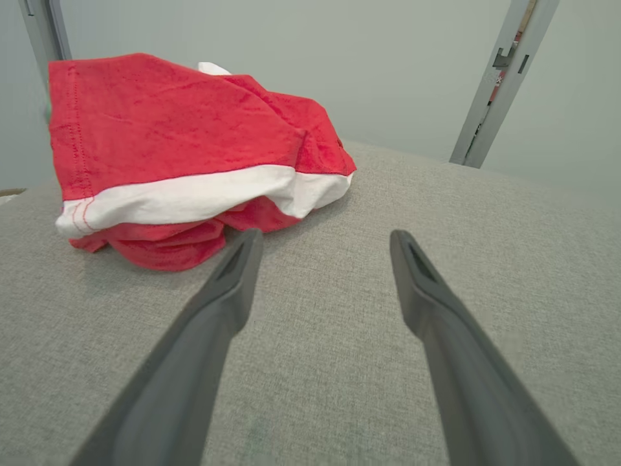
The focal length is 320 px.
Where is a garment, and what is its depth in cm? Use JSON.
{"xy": [180, 142], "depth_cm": 20.6}
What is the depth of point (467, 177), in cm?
40.3
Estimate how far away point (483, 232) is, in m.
0.30
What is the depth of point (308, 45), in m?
0.65
